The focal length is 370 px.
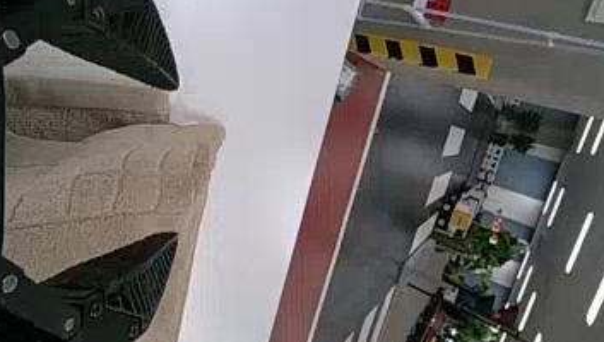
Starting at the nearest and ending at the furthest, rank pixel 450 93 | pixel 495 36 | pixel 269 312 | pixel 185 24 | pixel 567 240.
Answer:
pixel 185 24
pixel 269 312
pixel 495 36
pixel 450 93
pixel 567 240

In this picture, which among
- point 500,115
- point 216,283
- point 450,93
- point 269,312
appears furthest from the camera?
point 500,115

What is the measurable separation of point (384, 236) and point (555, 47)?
3423mm

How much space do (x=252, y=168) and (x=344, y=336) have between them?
464.0cm

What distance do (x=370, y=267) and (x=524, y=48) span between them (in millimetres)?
3384

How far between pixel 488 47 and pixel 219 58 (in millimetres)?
1757

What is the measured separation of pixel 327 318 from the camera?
3.672 metres

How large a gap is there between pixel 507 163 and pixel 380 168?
39.448 feet

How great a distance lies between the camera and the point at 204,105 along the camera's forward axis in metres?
0.307

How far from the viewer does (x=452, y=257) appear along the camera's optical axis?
9.242m

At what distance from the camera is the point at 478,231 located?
29.364 ft

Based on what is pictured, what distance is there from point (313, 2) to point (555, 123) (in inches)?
595.98

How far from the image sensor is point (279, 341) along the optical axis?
278.8 cm

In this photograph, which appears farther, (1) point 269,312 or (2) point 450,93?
(2) point 450,93

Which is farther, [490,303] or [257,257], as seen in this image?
[490,303]

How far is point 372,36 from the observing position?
6.505ft

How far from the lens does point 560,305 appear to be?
6.776 m

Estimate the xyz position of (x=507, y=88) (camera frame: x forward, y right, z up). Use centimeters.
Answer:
(190.5, 108.9, 44.0)

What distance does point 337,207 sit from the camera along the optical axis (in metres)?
2.907

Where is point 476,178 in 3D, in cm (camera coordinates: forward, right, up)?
(1370.8, 657.8, -28.9)

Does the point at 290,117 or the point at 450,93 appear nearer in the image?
the point at 290,117

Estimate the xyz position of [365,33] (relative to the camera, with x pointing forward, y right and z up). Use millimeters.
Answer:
(1999, 348, 757)

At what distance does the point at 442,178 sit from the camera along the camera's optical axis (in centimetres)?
722.1
